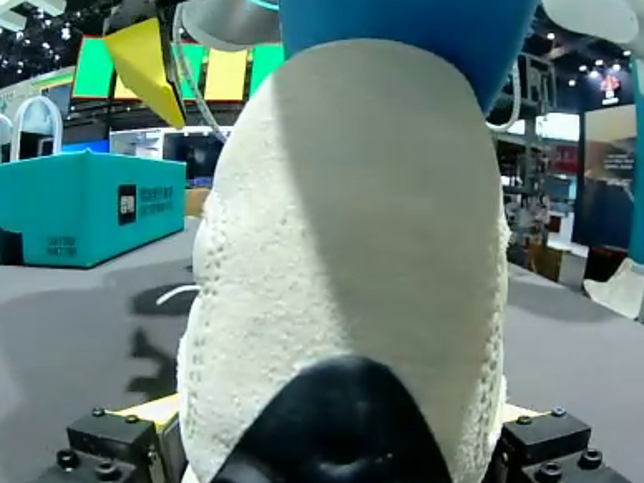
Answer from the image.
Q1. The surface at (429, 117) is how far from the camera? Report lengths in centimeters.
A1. 6.4 centimeters

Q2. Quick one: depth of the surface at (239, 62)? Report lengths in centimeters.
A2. 491.4 centimeters

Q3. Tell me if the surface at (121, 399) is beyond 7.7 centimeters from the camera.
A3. yes

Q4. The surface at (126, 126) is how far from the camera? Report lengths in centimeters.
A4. 475.9 centimeters

